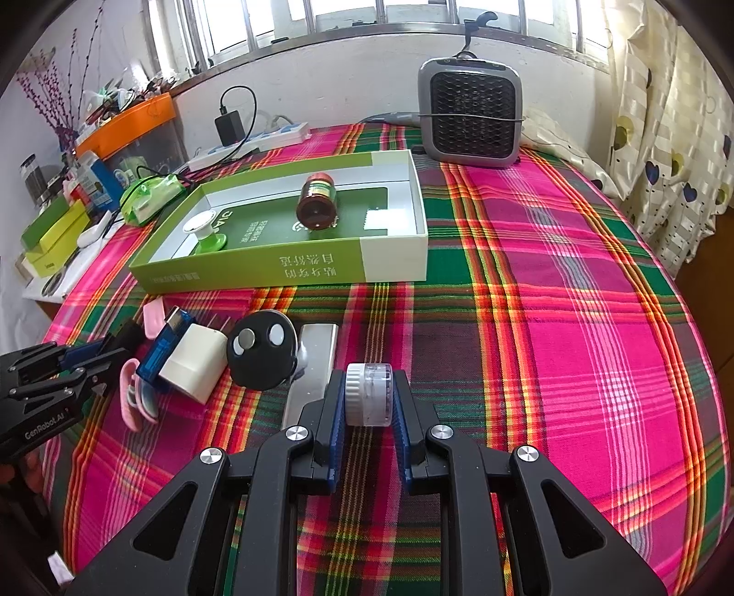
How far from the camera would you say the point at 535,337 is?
0.448 ft

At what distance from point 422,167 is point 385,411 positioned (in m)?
0.274

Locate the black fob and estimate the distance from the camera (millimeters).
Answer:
[261,350], 133 millimeters

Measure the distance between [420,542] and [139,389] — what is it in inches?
6.62

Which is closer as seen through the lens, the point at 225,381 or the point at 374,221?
the point at 225,381

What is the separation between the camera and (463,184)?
9.96 inches

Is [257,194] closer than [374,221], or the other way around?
[374,221]

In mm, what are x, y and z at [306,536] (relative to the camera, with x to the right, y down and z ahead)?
(-25, 96, 88)

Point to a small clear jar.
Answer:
(369, 394)

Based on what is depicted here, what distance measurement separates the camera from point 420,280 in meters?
0.172

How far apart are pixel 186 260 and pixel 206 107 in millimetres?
602

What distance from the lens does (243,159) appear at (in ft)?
1.382

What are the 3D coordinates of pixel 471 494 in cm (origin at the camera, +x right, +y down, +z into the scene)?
(2.5, 4.4, 5.3)

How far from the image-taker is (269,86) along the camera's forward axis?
1.449ft

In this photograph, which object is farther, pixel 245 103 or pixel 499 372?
pixel 245 103

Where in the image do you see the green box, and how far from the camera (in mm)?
[284, 270], 173 mm

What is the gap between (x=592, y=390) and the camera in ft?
0.359

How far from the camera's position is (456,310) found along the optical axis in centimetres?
15.6

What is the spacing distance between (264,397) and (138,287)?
20.5cm

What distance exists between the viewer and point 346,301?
170 mm

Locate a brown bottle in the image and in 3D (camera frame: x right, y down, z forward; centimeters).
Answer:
[315,207], at (-3.8, -7.7, 20.4)
